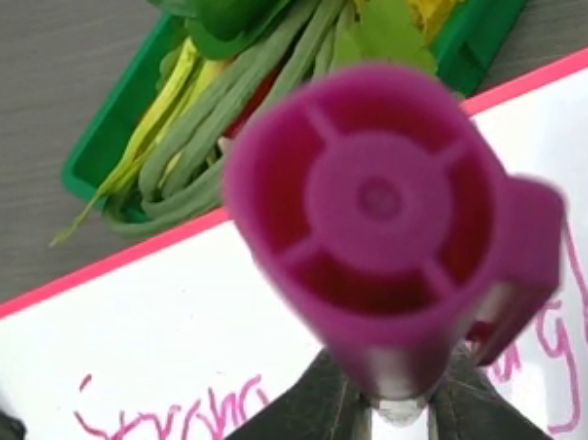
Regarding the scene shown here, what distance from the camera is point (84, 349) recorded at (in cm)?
33.3

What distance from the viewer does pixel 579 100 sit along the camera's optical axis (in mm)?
240

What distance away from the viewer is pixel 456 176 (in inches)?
2.35

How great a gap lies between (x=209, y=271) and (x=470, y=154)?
25.0 cm

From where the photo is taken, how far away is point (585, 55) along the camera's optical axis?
24.0 centimetres

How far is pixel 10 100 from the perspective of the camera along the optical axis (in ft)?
2.50

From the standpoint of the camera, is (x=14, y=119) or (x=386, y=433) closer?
(x=386, y=433)

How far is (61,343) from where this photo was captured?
338 mm

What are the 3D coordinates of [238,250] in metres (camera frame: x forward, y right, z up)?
(0.297, -0.020, -0.012)

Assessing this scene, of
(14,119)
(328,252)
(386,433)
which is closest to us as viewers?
(328,252)

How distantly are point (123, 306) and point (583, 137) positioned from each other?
0.19 metres

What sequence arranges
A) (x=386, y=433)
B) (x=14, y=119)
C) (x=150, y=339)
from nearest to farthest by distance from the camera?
(x=386, y=433)
(x=150, y=339)
(x=14, y=119)

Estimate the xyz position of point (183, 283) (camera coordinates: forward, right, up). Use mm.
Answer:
(309, -42, -25)

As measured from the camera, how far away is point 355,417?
0.322 ft

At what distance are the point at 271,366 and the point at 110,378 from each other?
76 mm

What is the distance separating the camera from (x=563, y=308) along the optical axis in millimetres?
242

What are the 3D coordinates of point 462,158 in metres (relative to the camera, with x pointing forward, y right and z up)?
(0.060, 0.013, 0.005)

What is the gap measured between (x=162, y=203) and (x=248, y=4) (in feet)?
0.40

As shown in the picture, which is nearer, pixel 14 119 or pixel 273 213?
pixel 273 213

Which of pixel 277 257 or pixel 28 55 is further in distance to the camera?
pixel 28 55

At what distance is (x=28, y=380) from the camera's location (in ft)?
1.14

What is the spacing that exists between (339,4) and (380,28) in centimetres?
9.2

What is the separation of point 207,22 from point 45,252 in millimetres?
297
